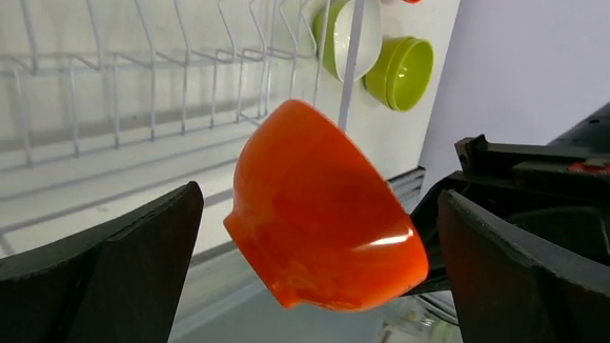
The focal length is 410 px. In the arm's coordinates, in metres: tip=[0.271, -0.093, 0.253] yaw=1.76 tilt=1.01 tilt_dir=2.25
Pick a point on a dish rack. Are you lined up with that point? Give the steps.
Dish rack: pixel (158, 11)
Going straight down, the gripper lands at: (38, 77)
Gap right in the image ≈ 0.099 m
Gap up in the image ≈ 0.031 m
Image right, in the arm's axes = (cos(yaw), sin(yaw)) = (cos(1.76), sin(1.76)) = (-0.188, 0.982)
Image up, in the arm's axes = (-sin(yaw), cos(yaw)) = (-0.982, -0.188)
Move = gap right × image right + gap up × image up = 0.099 × (-0.188, 0.982) + 0.031 × (-0.982, -0.188) = (-0.049, 0.091) m
Goal = tip + move = (0.271, -0.093) + (-0.049, 0.091) = (0.222, -0.002) m
Length of the move = √((-0.049)² + 0.091²) = 0.103 m
Lined up (within 0.02 m)? 0.103 ≥ 0.02, so no
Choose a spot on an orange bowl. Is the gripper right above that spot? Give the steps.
Orange bowl: pixel (319, 223)
Going straight down, the gripper lands at: (38, 77)
Gap right in the image ≈ 0.002 m
Gap up in the image ≈ -0.015 m
Image right, in the arm's axes = (cos(yaw), sin(yaw)) = (cos(1.76), sin(1.76)) = (-0.188, 0.982)
Image up, in the arm's axes = (-sin(yaw), cos(yaw)) = (-0.982, -0.188)
Move = gap right × image right + gap up × image up = 0.002 × (-0.188, 0.982) + (-0.015) × (-0.982, -0.188) = (0.014, 0.005) m
Goal = tip + move = (0.271, -0.093) + (0.014, 0.005) = (0.285, -0.088) m
Length of the move = √(0.014² + 0.005²) = 0.015 m
Lined up (within 0.02 m)? 0.015 < 0.02, so yes
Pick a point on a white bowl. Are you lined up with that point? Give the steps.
White bowl: pixel (372, 23)
Going straight down, the gripper lands at: (38, 77)
Gap right in the image ≈ 0.375 m
Gap up in the image ≈ -0.015 m (measured in the arm's xy plane; from this camera angle, the point appears above the landing spot)
Image right, in the arm's axes = (cos(yaw), sin(yaw)) = (cos(1.76), sin(1.76)) = (-0.188, 0.982)
Image up, in the arm's axes = (-sin(yaw), cos(yaw)) = (-0.982, -0.188)
Move = gap right × image right + gap up × image up = 0.375 × (-0.188, 0.982) + (-0.015) × (-0.982, -0.188) = (-0.056, 0.371) m
Goal = tip + move = (0.271, -0.093) + (-0.056, 0.371) = (0.215, 0.278) m
Length of the move = √((-0.056)² + 0.371²) = 0.375 m
Lined up (within 0.02 m)? 0.375 ≥ 0.02, so no
